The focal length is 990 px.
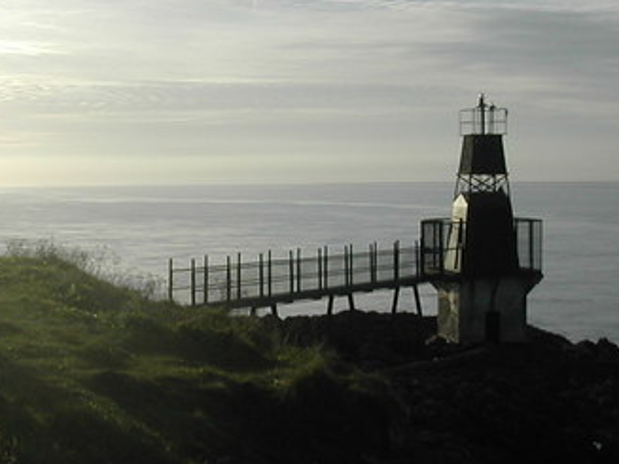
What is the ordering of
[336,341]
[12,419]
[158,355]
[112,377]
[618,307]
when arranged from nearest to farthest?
[12,419] → [112,377] → [158,355] → [336,341] → [618,307]

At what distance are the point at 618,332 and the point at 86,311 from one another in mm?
44614

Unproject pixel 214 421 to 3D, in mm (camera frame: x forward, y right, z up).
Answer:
(14205, -1371, -2744)

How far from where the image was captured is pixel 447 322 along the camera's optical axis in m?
41.8

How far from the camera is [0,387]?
40.9ft

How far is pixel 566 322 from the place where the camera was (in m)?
60.3

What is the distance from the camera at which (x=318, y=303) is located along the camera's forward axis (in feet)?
244

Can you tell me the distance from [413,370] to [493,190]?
9.61 metres

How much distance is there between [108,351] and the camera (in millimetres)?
15753

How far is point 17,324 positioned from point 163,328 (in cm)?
281

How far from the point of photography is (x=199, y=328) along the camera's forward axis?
59.9 feet

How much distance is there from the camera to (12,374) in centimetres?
1323

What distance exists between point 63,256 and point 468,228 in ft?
62.9

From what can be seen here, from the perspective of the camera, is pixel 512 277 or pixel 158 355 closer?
pixel 158 355

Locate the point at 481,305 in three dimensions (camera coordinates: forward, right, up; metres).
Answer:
(41.03, 6.97, -3.02)

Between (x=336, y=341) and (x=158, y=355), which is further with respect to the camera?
(x=336, y=341)

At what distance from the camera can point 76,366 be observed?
572 inches

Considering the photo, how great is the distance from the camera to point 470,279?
4093cm

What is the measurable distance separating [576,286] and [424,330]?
3776cm

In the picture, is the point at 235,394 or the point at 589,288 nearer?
the point at 235,394

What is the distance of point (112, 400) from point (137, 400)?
1.71 feet

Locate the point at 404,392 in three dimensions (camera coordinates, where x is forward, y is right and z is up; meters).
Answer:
(31.99, 3.01, -5.16)

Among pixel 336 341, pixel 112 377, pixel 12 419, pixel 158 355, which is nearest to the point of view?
pixel 12 419
